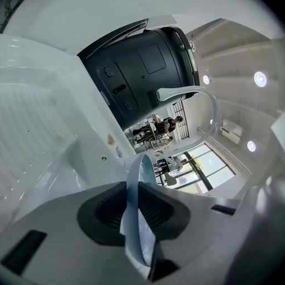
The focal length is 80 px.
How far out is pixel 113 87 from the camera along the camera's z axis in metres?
0.415

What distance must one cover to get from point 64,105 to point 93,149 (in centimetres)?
15.0

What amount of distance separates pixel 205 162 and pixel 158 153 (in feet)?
19.205

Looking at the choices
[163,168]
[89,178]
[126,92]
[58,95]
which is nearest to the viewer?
[58,95]

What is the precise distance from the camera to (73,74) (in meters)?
0.148

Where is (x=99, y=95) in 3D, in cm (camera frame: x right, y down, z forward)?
(-14.1, -16.1, 24.0)

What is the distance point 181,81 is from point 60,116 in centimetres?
64.0

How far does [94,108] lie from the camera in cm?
22.3

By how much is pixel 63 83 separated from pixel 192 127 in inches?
279.93

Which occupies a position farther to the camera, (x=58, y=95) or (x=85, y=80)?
(x=85, y=80)

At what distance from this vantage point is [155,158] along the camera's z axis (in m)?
0.299

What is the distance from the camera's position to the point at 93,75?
34.8 centimetres

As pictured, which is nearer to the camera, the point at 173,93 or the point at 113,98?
the point at 173,93

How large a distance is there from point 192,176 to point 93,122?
5.524 meters

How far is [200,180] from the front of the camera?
13.085ft

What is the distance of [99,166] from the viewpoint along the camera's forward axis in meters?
0.260

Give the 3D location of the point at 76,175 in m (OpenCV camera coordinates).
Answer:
(-0.227, 0.117, 0.230)

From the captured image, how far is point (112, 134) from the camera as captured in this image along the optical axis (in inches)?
11.21

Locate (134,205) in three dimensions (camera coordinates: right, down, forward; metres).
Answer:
(-0.008, 0.083, 0.095)

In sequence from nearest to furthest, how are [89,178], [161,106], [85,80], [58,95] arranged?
[58,95]
[85,80]
[89,178]
[161,106]

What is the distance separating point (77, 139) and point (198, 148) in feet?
22.330

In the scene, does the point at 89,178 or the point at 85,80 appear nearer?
the point at 85,80

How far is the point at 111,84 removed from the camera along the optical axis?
0.402 metres
